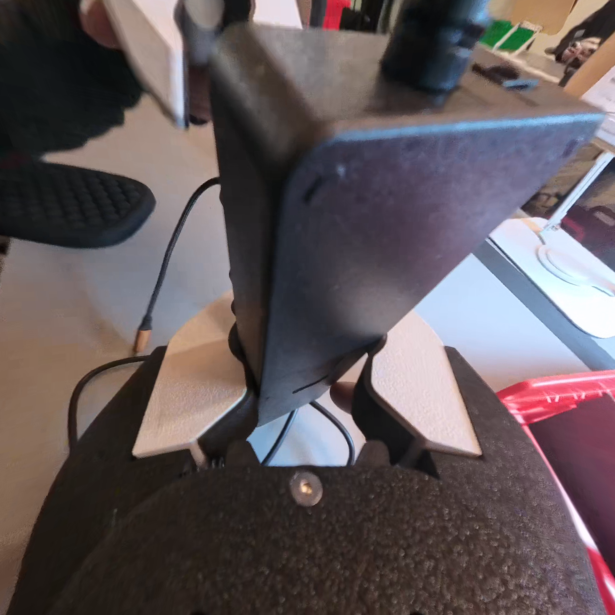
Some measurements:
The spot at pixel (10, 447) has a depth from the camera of 7.1 in.
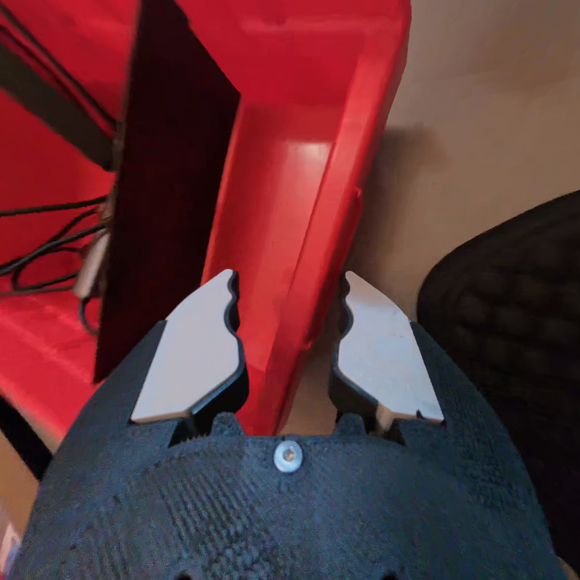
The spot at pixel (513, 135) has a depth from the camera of 4.8 in.
